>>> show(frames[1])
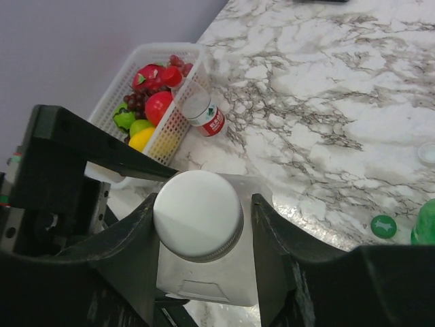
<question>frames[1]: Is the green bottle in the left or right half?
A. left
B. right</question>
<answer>B</answer>
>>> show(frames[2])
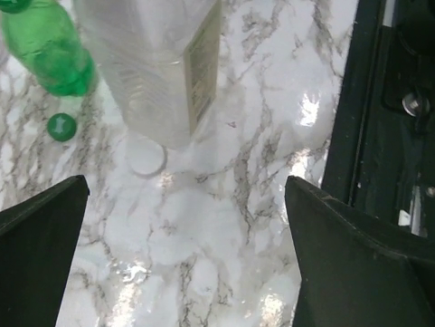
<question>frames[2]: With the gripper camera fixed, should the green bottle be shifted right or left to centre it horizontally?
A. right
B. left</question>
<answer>A</answer>
